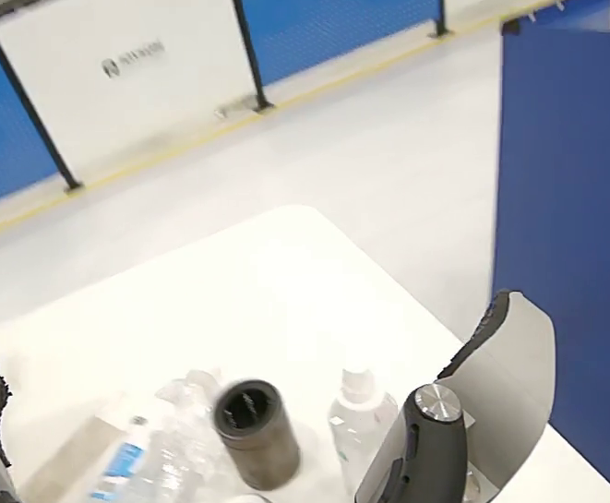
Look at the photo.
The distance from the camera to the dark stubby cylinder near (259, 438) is 10.9 in.
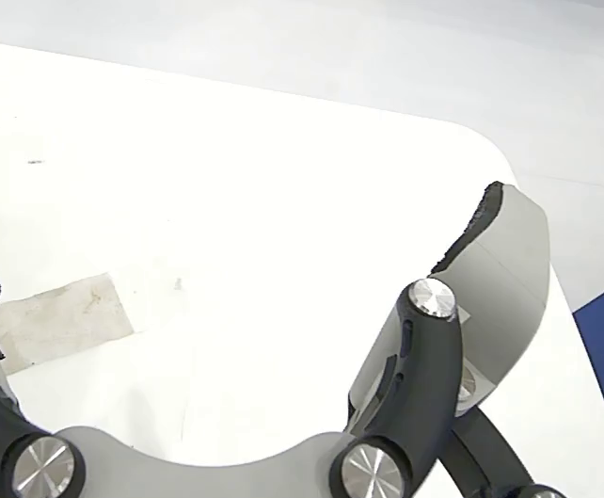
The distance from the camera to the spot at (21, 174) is 12.6 in.
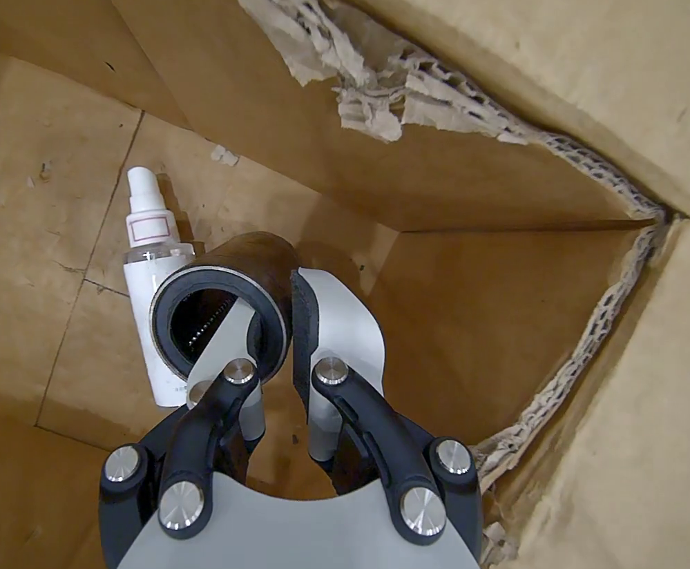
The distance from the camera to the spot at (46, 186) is 7.0 in.
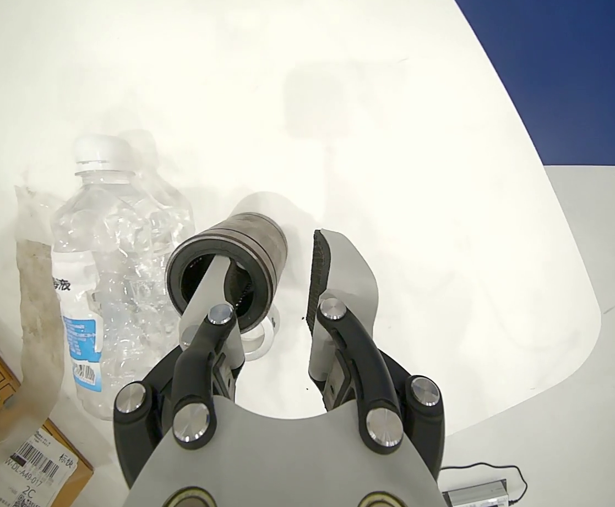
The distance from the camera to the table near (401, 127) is 6.5 in.
